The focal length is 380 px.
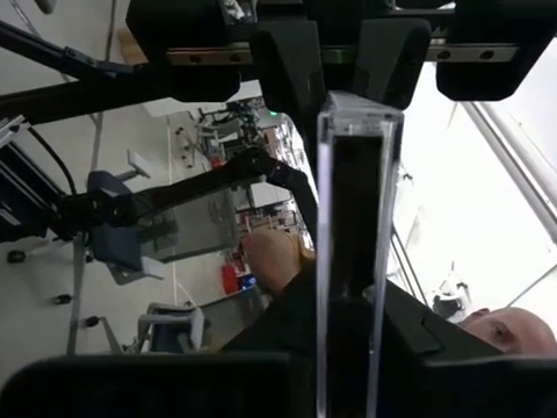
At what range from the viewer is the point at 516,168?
8.115 feet

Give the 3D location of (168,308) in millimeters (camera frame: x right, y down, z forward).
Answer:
(-633, 576, 2221)

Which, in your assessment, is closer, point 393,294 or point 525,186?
point 393,294

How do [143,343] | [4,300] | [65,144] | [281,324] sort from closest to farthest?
[281,324], [4,300], [143,343], [65,144]

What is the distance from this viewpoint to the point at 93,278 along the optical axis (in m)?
2.325

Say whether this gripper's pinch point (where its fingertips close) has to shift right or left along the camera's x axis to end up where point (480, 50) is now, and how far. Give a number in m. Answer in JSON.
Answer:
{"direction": "right", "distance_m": 0.075}

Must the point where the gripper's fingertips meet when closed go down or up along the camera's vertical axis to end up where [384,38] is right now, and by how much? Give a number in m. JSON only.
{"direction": "up", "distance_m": 0.088}

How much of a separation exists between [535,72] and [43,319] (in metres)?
3.400

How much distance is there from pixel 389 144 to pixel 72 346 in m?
2.357

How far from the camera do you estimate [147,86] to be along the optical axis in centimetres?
49.9

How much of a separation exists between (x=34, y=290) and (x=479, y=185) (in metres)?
3.303

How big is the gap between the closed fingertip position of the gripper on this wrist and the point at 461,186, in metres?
3.812

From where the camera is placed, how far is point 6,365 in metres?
1.604

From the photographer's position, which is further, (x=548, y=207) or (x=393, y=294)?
(x=548, y=207)

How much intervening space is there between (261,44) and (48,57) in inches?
16.07

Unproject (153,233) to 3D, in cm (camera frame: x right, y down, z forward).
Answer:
(-72.0, 14.5, 223.5)

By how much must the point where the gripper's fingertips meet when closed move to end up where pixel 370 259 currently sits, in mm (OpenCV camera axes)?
(-2, -11, -43)

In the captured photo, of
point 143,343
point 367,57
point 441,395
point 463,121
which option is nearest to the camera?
point 441,395

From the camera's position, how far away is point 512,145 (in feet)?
8.395

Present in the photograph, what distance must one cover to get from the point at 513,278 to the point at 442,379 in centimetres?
356.1

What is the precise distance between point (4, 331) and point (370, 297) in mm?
2009

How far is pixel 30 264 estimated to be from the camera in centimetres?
187.2

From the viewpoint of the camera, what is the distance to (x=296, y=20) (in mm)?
165

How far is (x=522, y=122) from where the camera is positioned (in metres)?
2.730

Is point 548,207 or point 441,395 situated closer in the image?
point 441,395

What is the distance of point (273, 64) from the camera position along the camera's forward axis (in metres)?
0.161

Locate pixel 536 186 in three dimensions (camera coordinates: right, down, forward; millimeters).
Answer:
(1725, -152, 2382)
